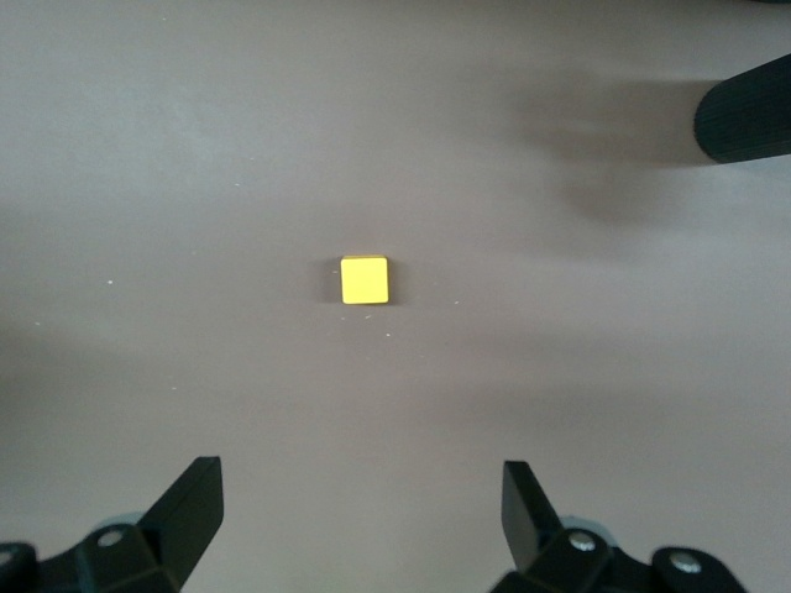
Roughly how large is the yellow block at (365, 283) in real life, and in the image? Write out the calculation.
Actual span ≈ 5.2 cm
Edge pixels: (365, 256), (365, 303)
Span in the image = 303 - 256 = 47 px
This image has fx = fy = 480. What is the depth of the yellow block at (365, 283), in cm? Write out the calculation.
Depth = focal length * actual span / span in the image = 480 * 5.2 / 47 = 53.1 cm
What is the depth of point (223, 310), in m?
0.577
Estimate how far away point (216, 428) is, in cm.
60.2
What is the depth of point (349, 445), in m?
0.614
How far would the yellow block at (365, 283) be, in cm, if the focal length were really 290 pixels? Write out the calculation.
Depth = focal length * actual span / span in the image = 290 * 5.2 / 47 = 32.1 cm
